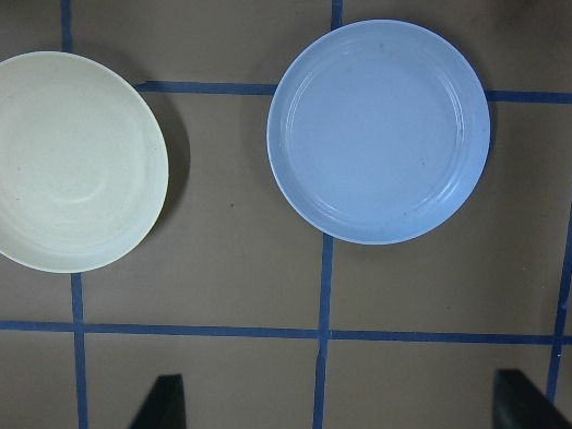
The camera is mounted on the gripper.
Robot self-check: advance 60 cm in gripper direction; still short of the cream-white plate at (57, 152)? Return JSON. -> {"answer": false}
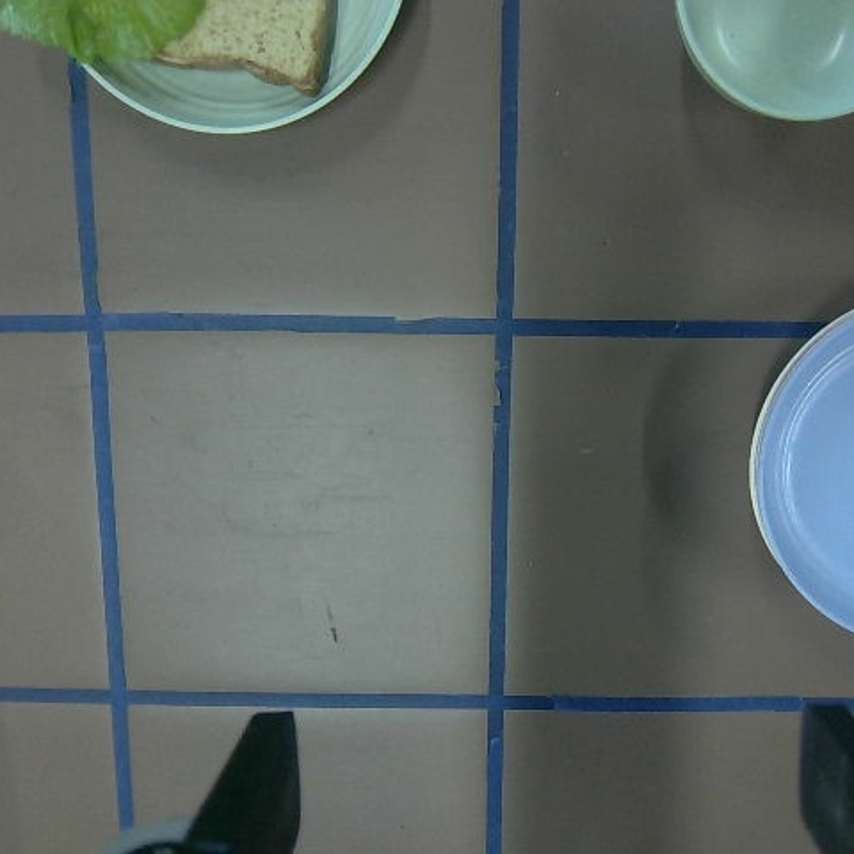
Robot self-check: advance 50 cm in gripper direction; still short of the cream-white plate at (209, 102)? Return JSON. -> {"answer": false}
